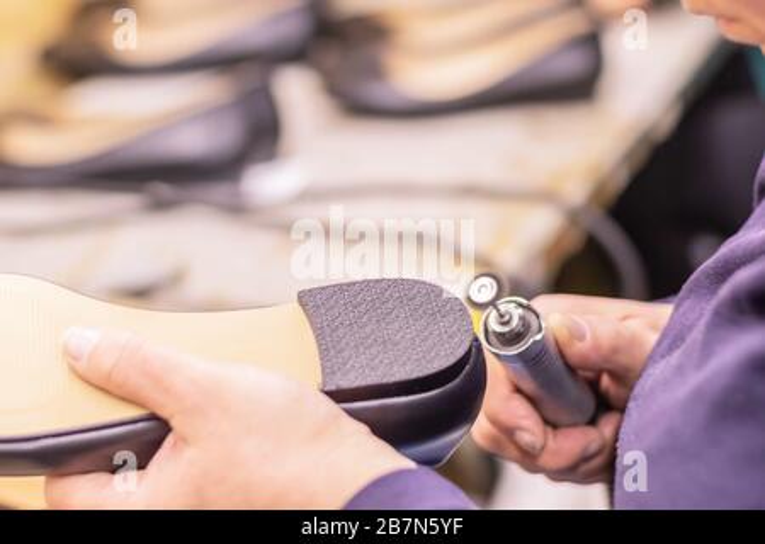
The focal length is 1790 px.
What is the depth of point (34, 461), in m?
0.674
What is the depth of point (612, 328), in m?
0.807
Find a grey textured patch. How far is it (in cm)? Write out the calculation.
Location: (385, 332)
Opposite edges: (313, 332), (471, 330)
Size in pixels = sqrt((471 - 313)^2 + (332 - 330)^2) = 158 px
Real size ≈ 6.2 cm
Distance from the camera = focal length * real size / size in pixels = 1790 * 6.2 / 158 = 70.2 cm
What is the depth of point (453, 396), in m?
0.689
